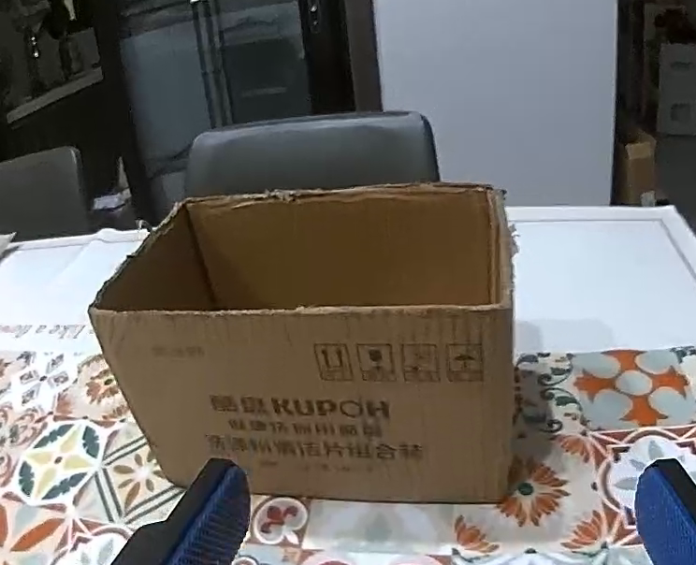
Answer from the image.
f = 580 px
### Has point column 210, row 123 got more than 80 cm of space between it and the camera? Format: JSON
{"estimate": true}

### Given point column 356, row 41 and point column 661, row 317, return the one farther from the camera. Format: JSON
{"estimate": "point column 356, row 41"}

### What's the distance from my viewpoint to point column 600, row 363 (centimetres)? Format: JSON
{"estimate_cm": 42.6}

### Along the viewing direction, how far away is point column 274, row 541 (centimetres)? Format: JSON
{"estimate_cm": 33.3}

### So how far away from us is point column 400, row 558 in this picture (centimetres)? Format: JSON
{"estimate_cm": 30.8}

